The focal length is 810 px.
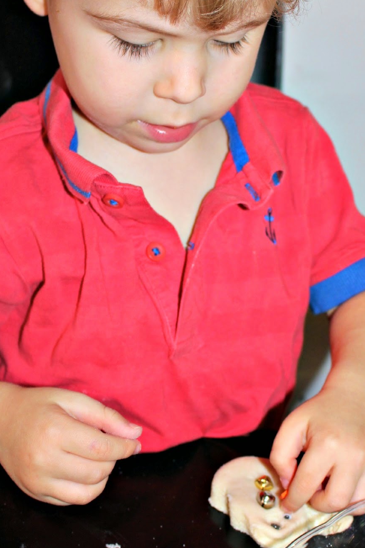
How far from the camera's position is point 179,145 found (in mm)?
693

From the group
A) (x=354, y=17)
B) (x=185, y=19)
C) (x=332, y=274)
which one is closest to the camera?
(x=185, y=19)

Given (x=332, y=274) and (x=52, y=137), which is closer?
(x=52, y=137)

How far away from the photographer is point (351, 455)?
0.62 meters

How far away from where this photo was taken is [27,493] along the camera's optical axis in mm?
603

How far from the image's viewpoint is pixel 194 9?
0.54 meters

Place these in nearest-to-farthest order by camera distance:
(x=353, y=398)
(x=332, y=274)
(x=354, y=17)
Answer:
(x=353, y=398), (x=332, y=274), (x=354, y=17)

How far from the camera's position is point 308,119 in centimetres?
85

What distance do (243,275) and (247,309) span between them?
35mm

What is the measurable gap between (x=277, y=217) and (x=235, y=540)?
13.1 inches

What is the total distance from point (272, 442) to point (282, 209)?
235mm

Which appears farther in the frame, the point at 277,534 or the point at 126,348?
the point at 126,348

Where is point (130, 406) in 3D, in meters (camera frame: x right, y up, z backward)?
(-0.05, -0.12, -0.76)

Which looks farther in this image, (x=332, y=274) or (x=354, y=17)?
(x=354, y=17)

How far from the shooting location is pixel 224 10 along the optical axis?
1.81ft

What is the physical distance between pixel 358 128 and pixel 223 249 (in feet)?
1.56

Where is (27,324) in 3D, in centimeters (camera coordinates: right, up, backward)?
(-14, -4, -73)

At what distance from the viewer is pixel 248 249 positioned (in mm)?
761

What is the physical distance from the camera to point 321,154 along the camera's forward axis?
0.84 meters

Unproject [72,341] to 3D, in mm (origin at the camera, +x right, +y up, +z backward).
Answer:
(-98, -60, -725)

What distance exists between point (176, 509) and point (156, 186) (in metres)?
0.30

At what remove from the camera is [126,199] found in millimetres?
682

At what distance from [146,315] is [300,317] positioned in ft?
0.61
